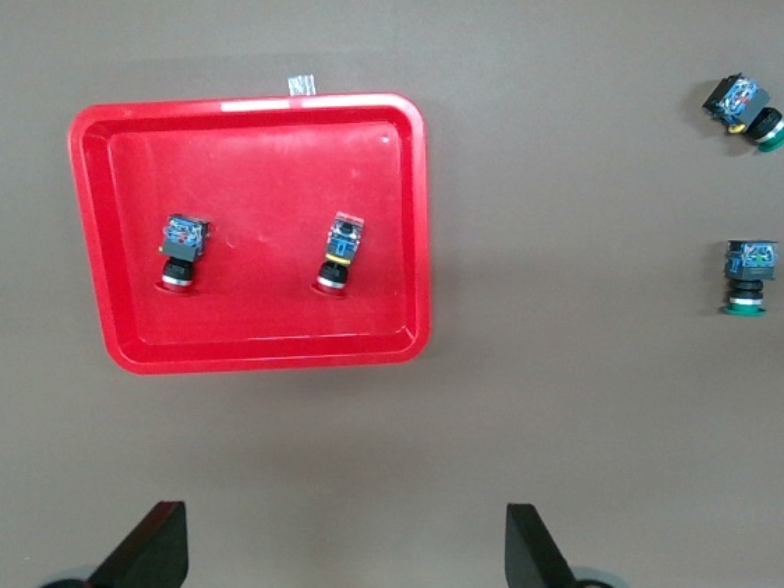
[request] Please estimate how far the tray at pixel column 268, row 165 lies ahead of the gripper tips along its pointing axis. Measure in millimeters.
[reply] Still 384 millimeters.
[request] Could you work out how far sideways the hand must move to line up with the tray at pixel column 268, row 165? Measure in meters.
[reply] My estimate is 0.10 meters left.
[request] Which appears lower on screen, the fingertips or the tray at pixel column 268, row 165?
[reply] The fingertips are lower in the image.
